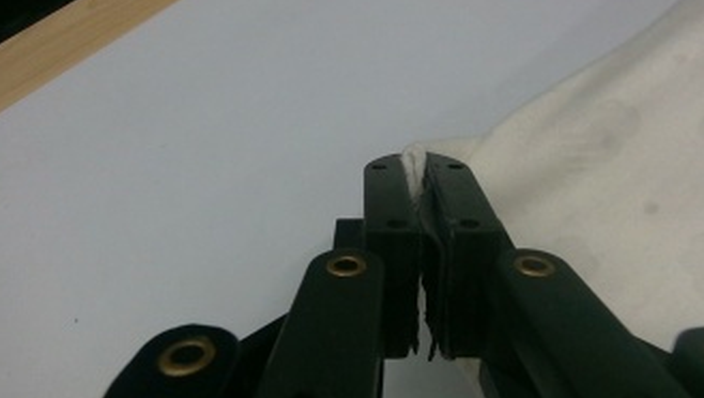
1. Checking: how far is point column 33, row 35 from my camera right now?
283 mm
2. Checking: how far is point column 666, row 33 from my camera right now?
135 mm
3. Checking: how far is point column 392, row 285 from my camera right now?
83 mm
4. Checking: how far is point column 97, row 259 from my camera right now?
159 mm
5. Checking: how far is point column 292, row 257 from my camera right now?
141 mm
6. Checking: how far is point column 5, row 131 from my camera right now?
209 mm
